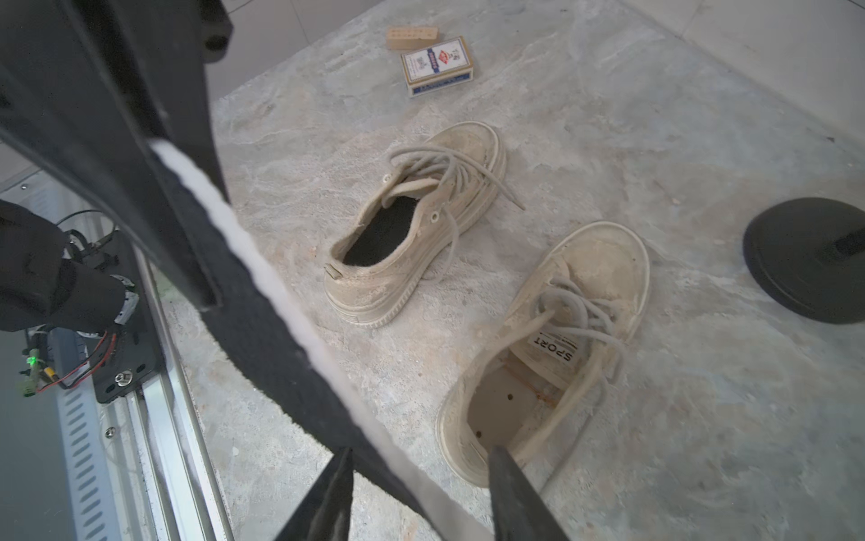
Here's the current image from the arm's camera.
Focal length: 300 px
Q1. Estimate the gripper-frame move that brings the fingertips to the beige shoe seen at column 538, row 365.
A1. 9.5 centimetres to the right; 7.6 centimetres down; 13.2 centimetres forward

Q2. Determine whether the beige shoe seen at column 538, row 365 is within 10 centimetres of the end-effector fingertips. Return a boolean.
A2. False

